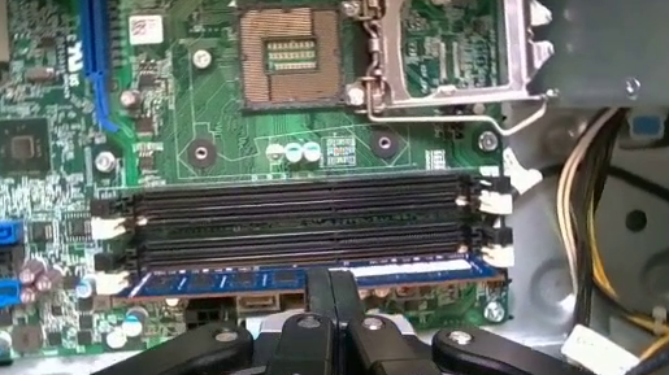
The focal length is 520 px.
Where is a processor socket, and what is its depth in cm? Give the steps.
Location: (292, 52)
Edge pixels: (289, 6), (293, 106)
Apparent size = sqrt((293 - 289)^2 + (106 - 6)^2) = 100 px
Actual size: about 4.0 cm
Distance = focal length * actual size / apparent size = 520 * 4.0 / 100 = 20.8 cm
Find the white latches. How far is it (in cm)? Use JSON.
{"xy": [496, 256], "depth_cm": 19.7}
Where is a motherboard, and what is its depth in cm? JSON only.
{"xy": [203, 123], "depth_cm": 21.0}
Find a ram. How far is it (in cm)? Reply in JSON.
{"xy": [229, 282], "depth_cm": 19.4}
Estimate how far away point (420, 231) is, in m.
0.21
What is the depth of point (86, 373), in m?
0.22
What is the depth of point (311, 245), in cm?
20.7
